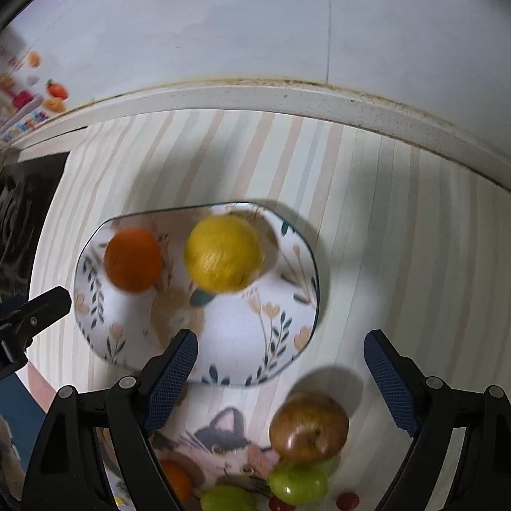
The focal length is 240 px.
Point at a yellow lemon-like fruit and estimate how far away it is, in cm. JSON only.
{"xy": [225, 253], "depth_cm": 16.1}
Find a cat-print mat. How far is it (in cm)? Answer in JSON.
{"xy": [223, 436], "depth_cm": 20.2}
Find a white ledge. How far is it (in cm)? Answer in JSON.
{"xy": [321, 102], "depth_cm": 21.4}
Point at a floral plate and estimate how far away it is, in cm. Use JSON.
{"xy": [238, 338], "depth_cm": 20.7}
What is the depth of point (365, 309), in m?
0.208
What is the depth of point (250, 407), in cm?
20.5
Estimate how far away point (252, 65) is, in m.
0.190
